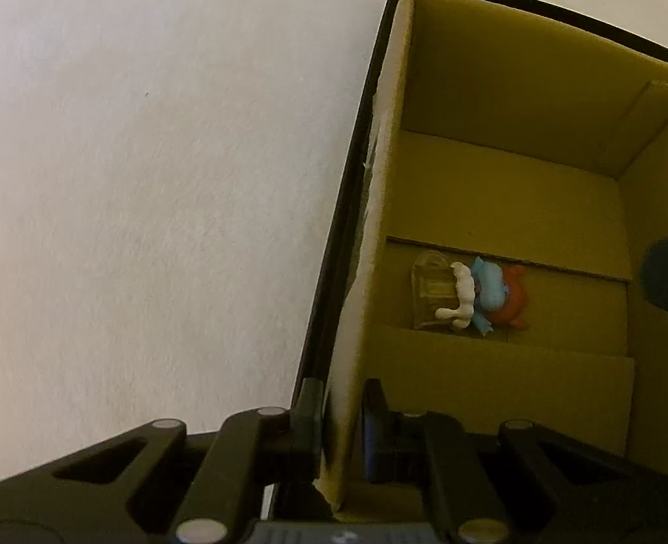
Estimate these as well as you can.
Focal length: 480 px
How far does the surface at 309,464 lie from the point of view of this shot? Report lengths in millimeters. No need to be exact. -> Maybe 95 mm.
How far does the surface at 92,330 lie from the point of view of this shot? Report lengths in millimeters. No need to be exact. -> Maybe 213 mm.
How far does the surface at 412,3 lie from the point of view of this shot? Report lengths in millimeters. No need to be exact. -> Maybe 161 mm.
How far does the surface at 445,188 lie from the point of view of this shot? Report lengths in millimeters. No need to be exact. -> Maybe 222 mm.
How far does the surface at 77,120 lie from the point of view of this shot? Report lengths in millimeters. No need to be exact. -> Maybe 255 mm.
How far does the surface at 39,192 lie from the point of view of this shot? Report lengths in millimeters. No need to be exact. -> Maybe 239 mm.
